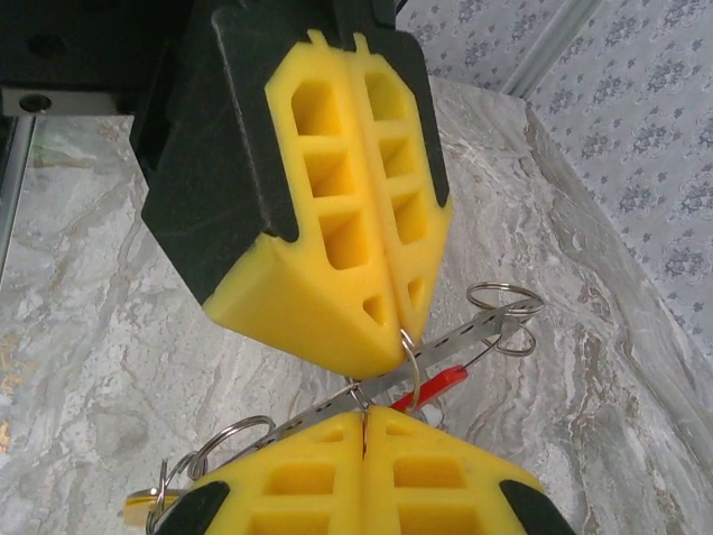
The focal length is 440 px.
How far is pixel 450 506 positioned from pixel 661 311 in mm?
632

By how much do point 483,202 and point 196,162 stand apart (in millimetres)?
510

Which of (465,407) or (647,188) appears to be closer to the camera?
(465,407)

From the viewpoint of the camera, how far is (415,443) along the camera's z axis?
0.075 m

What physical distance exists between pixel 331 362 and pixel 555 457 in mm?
353

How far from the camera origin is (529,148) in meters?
0.687

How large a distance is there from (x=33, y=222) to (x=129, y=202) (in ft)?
0.220

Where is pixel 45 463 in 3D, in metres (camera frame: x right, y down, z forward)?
(-0.171, 0.108, 0.238)

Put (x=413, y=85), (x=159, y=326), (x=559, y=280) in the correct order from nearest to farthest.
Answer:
1. (x=413, y=85)
2. (x=159, y=326)
3. (x=559, y=280)

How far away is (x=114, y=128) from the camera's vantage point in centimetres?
39.5

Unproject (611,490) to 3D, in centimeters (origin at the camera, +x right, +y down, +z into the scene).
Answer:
(21.8, 19.1, 36.9)

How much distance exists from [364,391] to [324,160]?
5.5 centimetres

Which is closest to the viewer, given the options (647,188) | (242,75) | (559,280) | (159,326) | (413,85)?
(242,75)

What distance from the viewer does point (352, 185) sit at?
0.082 metres

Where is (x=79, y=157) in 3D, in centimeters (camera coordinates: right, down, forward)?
(-23.1, -9.1, 36.2)

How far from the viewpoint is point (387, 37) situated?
3.62 inches

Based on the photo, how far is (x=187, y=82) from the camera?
7.6 cm

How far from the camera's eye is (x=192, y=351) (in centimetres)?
30.4

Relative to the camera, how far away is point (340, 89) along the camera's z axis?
0.267 ft

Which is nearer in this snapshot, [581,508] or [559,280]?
[581,508]

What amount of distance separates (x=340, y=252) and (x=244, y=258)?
0.020m

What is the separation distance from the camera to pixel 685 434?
1.452 ft

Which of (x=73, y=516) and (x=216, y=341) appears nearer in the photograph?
(x=73, y=516)
